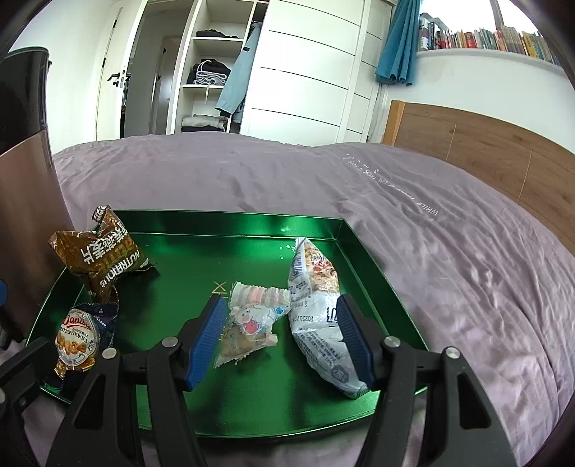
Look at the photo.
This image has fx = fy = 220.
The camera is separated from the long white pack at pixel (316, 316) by fifteen centimetres.
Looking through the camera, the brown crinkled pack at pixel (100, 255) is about twelve centimetres away.
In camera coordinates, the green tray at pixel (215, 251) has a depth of twenty-three centimetres.
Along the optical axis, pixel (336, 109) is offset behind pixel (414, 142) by thirty-one centimetres.
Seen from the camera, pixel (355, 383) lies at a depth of ten centimetres.
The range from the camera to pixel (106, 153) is fifty-one centimetres.
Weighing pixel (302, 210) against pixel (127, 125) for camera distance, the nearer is pixel (302, 210).
